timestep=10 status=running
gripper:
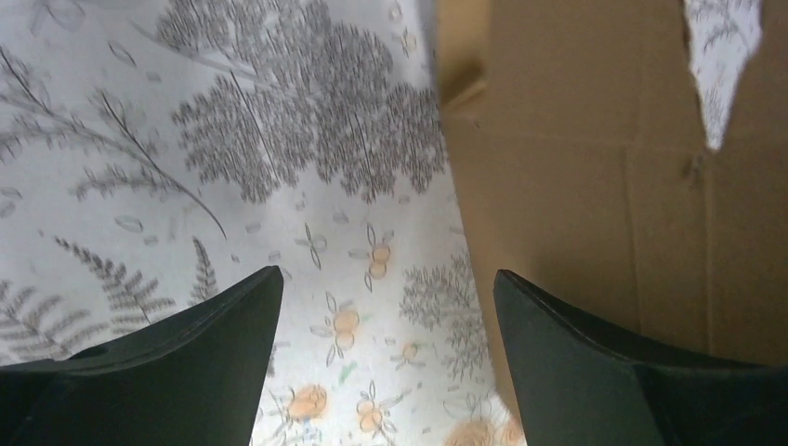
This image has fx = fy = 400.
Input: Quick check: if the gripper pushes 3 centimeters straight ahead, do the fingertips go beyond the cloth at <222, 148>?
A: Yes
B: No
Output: B
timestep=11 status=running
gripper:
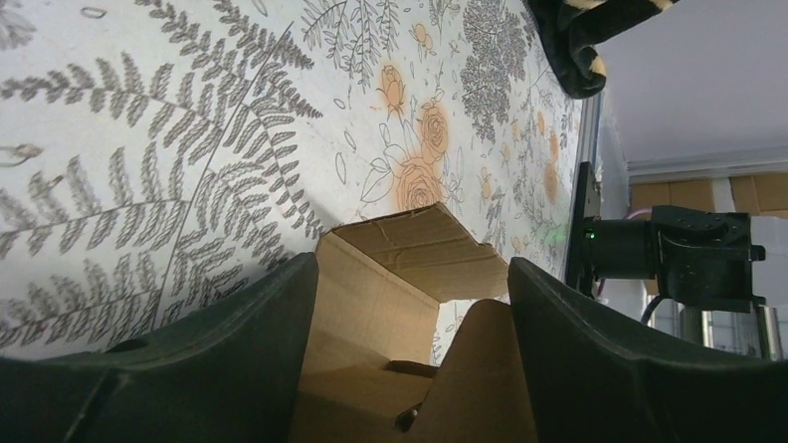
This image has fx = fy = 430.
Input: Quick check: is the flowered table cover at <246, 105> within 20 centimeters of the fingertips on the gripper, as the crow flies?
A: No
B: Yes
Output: B
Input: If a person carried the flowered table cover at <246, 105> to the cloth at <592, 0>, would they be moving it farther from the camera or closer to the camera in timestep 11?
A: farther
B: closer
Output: A
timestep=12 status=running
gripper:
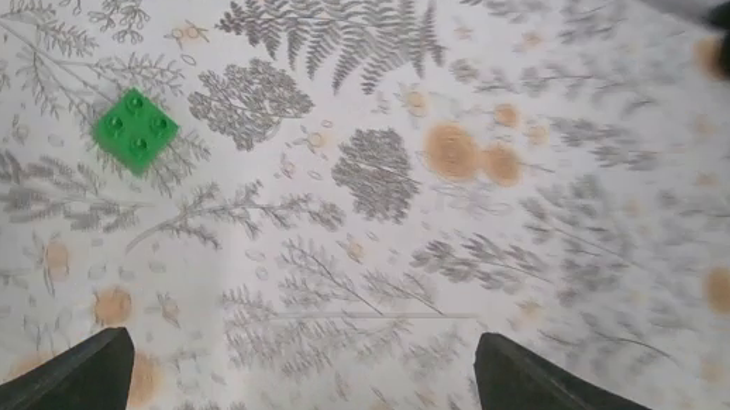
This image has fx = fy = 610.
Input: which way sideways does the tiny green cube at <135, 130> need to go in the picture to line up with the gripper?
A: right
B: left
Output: A
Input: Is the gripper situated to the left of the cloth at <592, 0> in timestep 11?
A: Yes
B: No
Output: A
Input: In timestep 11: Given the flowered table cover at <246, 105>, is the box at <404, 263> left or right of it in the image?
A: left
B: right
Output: B
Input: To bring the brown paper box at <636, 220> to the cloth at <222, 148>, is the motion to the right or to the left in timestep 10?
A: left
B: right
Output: A
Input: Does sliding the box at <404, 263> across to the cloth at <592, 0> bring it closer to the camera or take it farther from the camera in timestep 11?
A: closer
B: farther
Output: B
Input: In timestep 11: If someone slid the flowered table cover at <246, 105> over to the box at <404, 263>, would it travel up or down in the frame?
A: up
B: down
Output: B
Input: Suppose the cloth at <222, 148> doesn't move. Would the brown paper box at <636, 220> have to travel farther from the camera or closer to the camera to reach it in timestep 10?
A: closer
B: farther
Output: B
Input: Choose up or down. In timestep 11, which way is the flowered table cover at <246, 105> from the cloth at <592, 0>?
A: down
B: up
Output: A
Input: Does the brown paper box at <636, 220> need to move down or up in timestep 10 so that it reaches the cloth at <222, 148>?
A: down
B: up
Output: B
